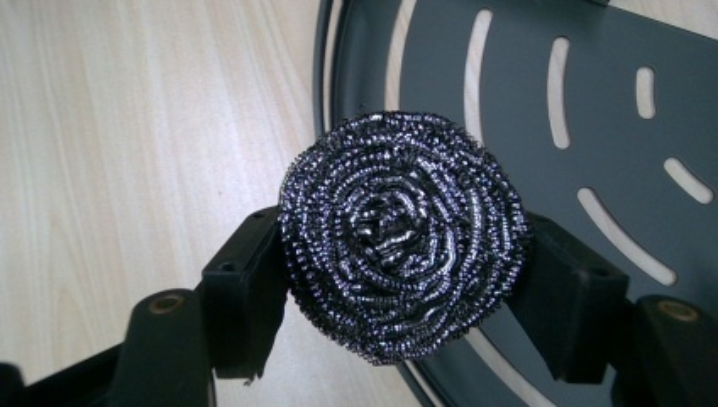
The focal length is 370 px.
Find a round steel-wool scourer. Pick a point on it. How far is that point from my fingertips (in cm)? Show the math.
Where the fingertips would meet: at (387, 224), depth: about 11.2 cm
Round steel-wool scourer: at (407, 233), depth: about 6.6 cm
Ahead = object depth - fingertip depth = 6.6 - 11.2 = -4.6 cm
Right of the fingertips: about 0.0 cm
Down from the fingertips: about -0.1 cm
Distance = sqrt(ahead^2 + right^2 + down^2) = sqrt((-4.6)^2 + 0.0^2 + (-0.1)^2) = 4.6 cm
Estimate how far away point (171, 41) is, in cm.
21.3
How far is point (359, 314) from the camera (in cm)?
6.8
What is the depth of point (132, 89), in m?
0.213
